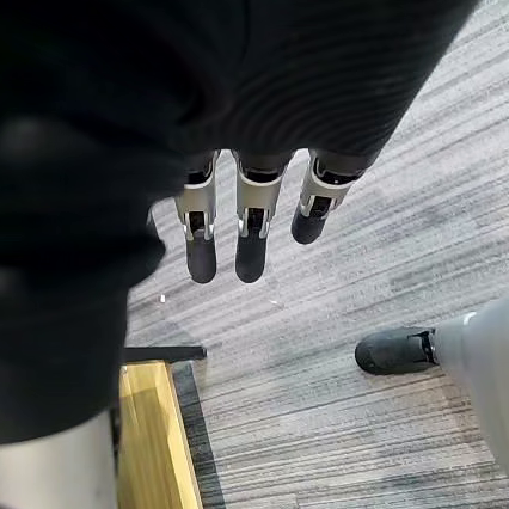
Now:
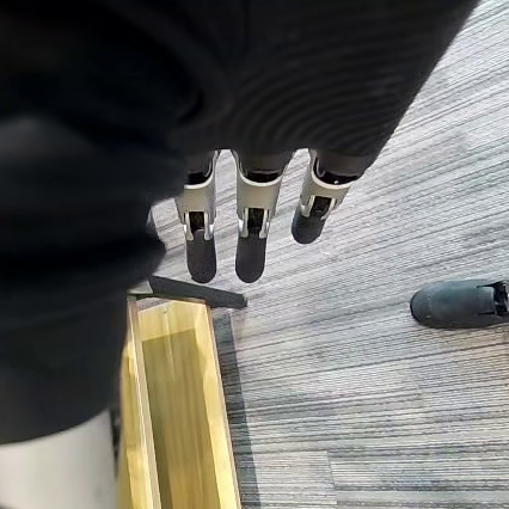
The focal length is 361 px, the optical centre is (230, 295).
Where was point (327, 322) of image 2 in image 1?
[282, 366]
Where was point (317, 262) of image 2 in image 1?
[266, 310]
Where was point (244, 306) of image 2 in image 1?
[204, 356]
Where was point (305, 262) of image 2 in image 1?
[255, 311]
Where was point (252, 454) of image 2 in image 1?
[225, 504]
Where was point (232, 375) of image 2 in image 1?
[198, 426]
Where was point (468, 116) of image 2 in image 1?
[382, 174]
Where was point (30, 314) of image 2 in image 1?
on the gripper
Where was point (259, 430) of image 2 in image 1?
[229, 479]
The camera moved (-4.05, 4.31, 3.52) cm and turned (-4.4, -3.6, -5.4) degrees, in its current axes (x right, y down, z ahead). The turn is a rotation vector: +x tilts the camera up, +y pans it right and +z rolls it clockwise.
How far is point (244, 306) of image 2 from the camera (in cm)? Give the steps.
Match in image 1: (204, 356)
Lens distortion: small
With the camera's turn undone = (204, 356) rotated by (4.4, 3.6, 5.4) degrees = (223, 326)
Shift in x = 223 - 244 = -21 px
Pixels from centre = 223 - 230 = -7 px
Depth = (focal length * move right - pixels from centre * move ahead) / shift = (361 * (-4.05) - (-7) * 3.52) / (-21) = (-1462.05 - (-24.64)) / (-21) = -1437.41 / (-21) = 68.4 cm
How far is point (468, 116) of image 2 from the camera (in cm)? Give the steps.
Match in image 1: (382, 174)
Lens distortion: small
With the camera's turn undone = (382, 174) rotated by (4.4, 3.6, 5.4) degrees = (427, 155)
Shift in x = 427 - 468 = -41 px
Pixels from centre = 427 - 230 = 197 px
Depth = (focal length * move right - pixels from centre * move ahead) / shift = (361 * (-4.05) - 197 * 3.52) / (-41) = (-1462.05 - 693.44) / (-41) = -2155.49 / (-41) = 52.6 cm
